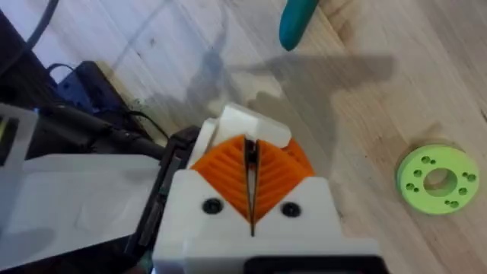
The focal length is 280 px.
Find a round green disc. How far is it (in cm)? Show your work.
Pixel: (440, 199)
Endpoints: (437, 144), (437, 214)
Apparent span = 214 - 144 = 70 px
Actual span: about 8.9 cm
Depth = focal length * actual span / apparent span = 280 * 8.9 / 70 = 35.6 cm
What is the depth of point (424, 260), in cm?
38.4
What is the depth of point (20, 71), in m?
1.25
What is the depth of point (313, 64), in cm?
35.2
